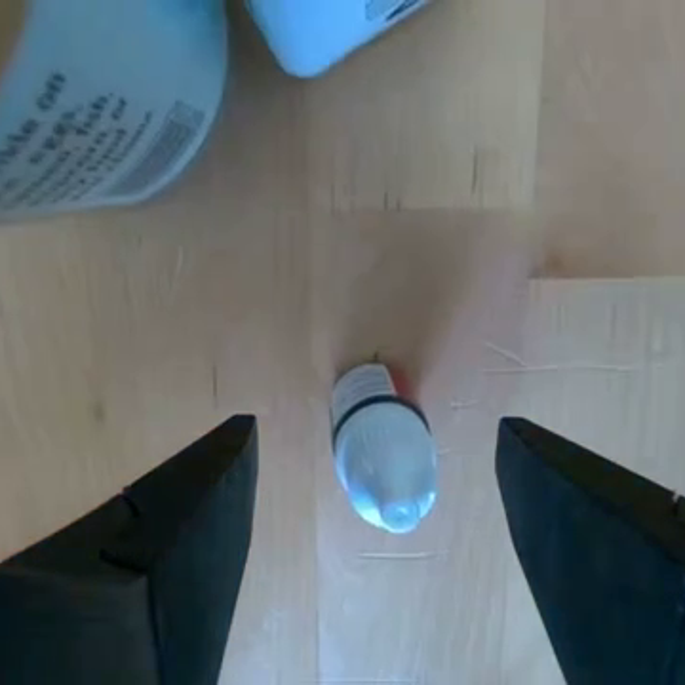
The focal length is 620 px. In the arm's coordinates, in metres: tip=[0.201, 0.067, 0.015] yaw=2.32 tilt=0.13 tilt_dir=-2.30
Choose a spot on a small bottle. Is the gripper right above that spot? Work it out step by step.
Small bottle: pixel (383, 448)
Spot straight below the gripper: (386, 444)
Offset right in the picture ≈ 0.000 m
Offset up in the picture ≈ 0.001 m
Picture right, in the arm's axes = (cos(yaw), sin(yaw)) = (cos(2.32), sin(2.32)) = (-0.681, 0.732)
Picture up, in the arm's axes = (-sin(yaw), cos(yaw)) = (-0.732, -0.681)
Move = offset right · picture right + offset up · picture up = 0.000 · (-0.681, 0.732) + 0.001 · (-0.732, -0.681) = (-0.001, -0.001) m
New position = tip + move = (0.201, 0.067) + (-0.001, -0.001) = (0.200, 0.066) m
Distance to move = √((-0.001)² + (-0.001)²) = 0.001 m
Lined up (within 0.02 m)? 0.001 < 0.02, so yes
